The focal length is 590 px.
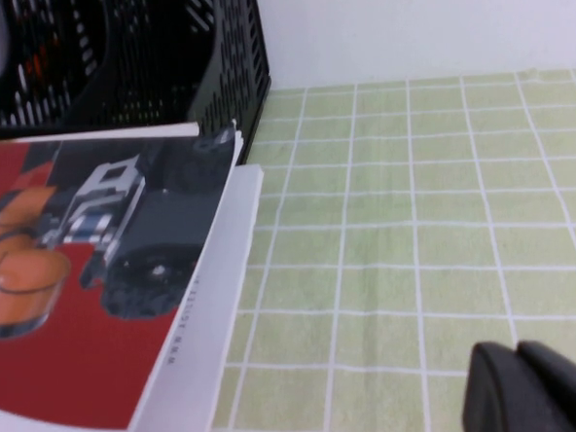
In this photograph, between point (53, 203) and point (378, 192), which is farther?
point (378, 192)

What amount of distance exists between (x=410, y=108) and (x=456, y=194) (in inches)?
5.14

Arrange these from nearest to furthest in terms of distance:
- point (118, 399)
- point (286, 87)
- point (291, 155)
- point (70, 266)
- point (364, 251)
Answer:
1. point (118, 399)
2. point (70, 266)
3. point (364, 251)
4. point (291, 155)
5. point (286, 87)

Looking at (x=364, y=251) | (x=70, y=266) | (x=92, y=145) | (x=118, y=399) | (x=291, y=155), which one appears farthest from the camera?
(x=291, y=155)

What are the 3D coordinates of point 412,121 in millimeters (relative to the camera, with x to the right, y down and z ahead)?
(106, -81, 506)

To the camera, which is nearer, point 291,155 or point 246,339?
point 246,339

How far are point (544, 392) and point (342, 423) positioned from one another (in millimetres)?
211

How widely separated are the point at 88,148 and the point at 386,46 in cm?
33.6

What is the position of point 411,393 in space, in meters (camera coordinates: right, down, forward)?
(0.062, 0.089, 0.298)

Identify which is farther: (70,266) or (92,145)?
(92,145)

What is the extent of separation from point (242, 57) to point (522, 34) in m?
0.251

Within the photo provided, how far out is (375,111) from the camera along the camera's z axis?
1.730ft

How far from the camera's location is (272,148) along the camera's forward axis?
496 mm

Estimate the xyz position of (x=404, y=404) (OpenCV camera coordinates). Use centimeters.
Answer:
(5.7, 9.3, 29.4)

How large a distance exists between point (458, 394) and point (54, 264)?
7.89 inches

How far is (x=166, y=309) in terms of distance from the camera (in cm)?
20.9

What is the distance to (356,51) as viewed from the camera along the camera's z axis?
21.85 inches

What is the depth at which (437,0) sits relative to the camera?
0.521 metres

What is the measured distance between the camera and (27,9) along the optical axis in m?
0.467

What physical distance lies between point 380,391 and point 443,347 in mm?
44

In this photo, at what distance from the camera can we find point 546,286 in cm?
34.5

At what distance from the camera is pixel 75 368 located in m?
0.193

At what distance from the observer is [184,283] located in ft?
0.720
